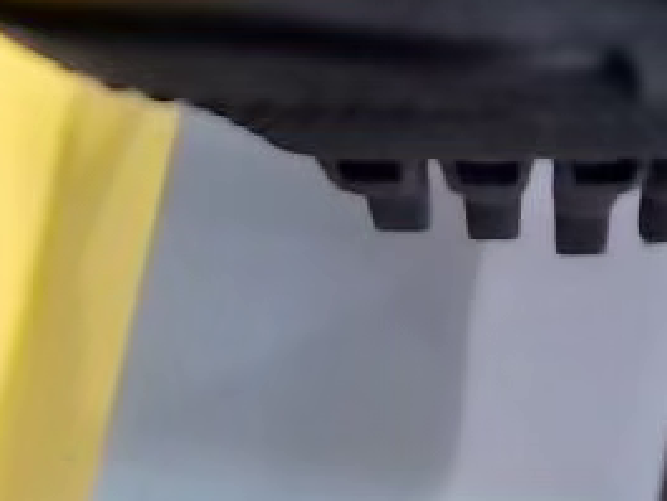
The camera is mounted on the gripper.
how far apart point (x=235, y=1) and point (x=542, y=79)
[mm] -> The distance of point (x=235, y=1) from point (x=542, y=79) is about 22 millimeters.
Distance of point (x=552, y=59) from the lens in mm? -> The camera is separated from point (x=552, y=59) by 53 millimeters.
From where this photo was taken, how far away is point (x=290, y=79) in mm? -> The camera sees point (x=290, y=79) at a depth of 62 millimeters.
